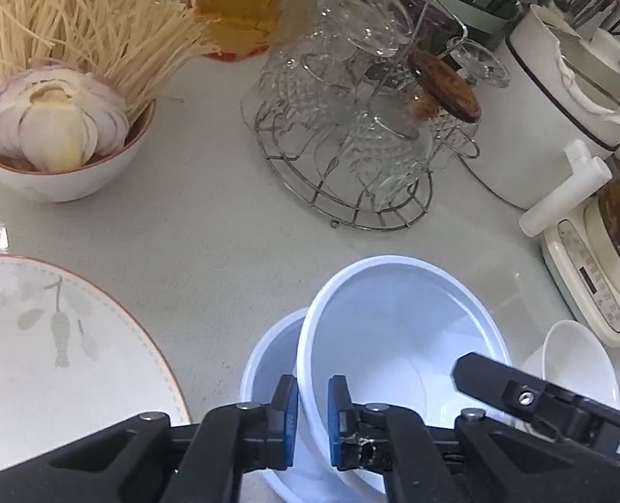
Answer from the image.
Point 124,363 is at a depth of 7.2 inches.
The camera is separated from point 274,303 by 11.1 inches.
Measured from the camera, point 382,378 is 7.8 inches away.
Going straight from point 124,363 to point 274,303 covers 4.7 inches.
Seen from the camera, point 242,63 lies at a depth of 15.8 inches.
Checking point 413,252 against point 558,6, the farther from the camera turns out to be point 558,6.
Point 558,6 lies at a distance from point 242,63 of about 16.1 inches.
